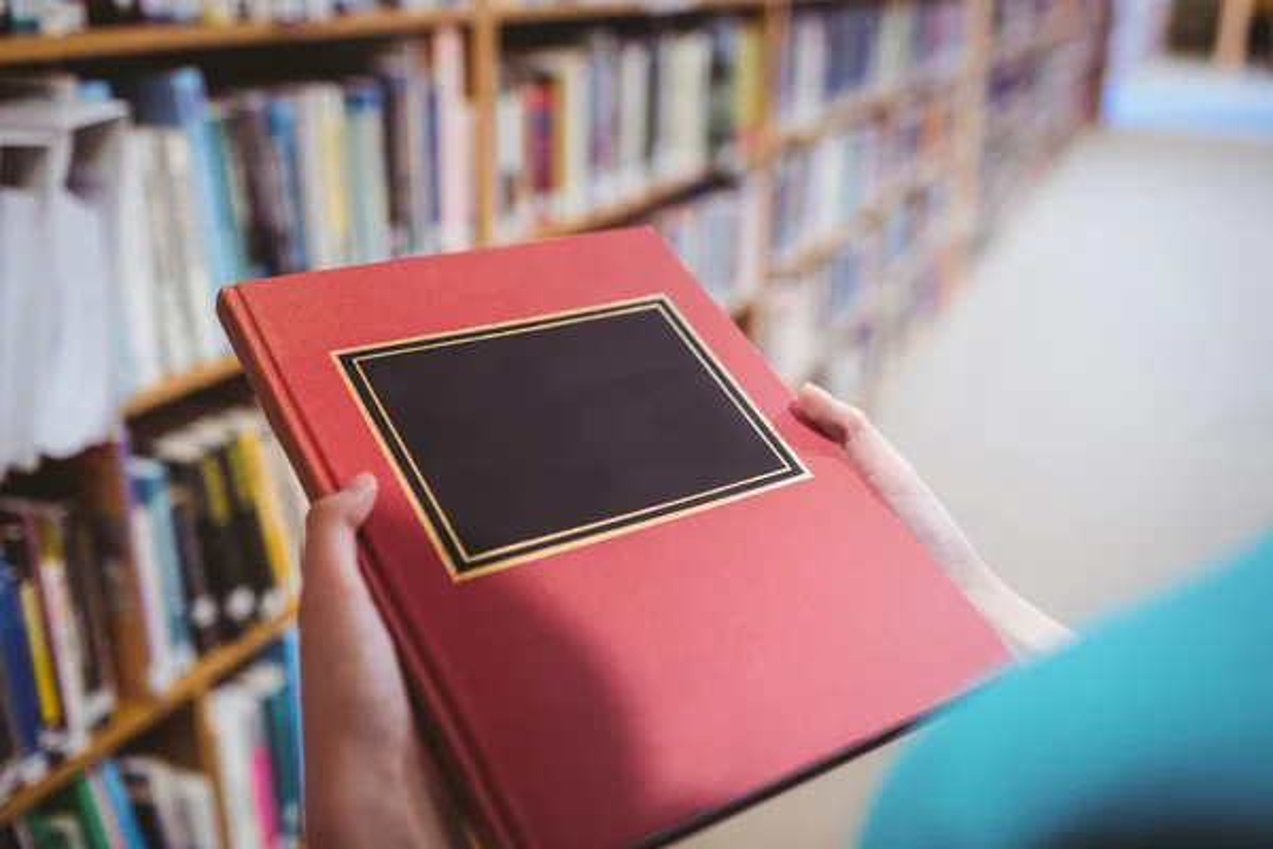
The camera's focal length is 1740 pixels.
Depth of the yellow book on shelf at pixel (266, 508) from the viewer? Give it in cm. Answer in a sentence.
Seen from the camera, the yellow book on shelf at pixel (266, 508) lies at a depth of 192 cm.
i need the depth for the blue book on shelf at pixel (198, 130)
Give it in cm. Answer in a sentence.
The blue book on shelf at pixel (198, 130) appears at a camera distance of 174 cm.
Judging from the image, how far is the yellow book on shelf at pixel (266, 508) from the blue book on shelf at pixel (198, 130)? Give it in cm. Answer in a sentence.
A string stretched from the yellow book on shelf at pixel (266, 508) to the blue book on shelf at pixel (198, 130) would measure 43 cm.
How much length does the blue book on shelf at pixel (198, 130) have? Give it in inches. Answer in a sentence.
The span of the blue book on shelf at pixel (198, 130) along its longest direction is 11 in.
